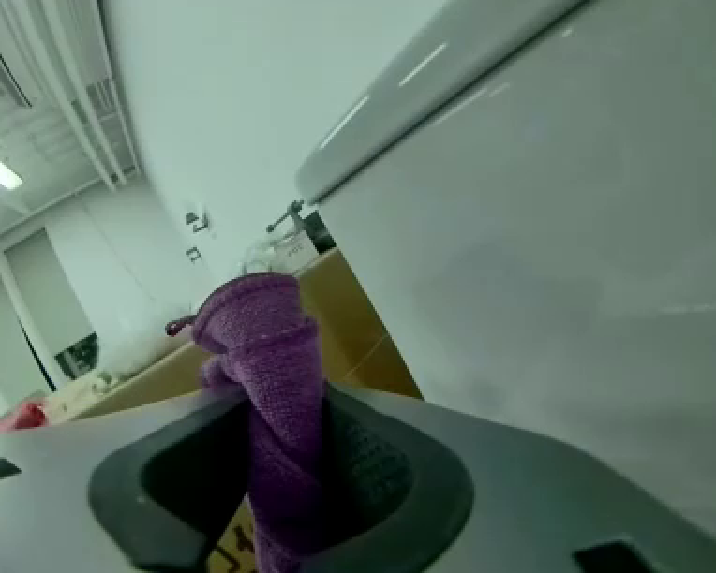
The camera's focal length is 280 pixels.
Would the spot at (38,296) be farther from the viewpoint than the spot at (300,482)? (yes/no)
yes
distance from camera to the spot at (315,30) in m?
0.30 m
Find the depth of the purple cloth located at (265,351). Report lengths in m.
0.09 m
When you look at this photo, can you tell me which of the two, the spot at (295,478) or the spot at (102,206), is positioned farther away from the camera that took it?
the spot at (102,206)
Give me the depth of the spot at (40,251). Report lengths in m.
2.15 m
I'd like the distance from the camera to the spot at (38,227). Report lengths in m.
2.10 m
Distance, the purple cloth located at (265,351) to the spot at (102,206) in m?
4.18 m
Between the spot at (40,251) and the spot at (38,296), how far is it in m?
0.60 m
